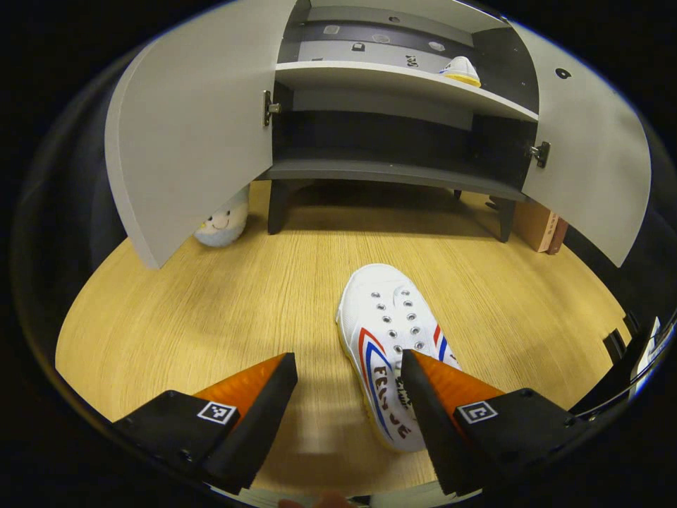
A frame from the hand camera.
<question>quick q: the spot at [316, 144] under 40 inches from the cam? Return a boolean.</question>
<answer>True</answer>
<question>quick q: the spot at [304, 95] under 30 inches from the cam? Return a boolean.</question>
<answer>True</answer>
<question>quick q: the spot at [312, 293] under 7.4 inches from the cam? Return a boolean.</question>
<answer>False</answer>
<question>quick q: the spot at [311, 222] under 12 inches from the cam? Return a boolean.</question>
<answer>False</answer>
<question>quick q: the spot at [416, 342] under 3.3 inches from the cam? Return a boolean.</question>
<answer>False</answer>
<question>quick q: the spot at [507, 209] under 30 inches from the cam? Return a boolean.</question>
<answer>True</answer>
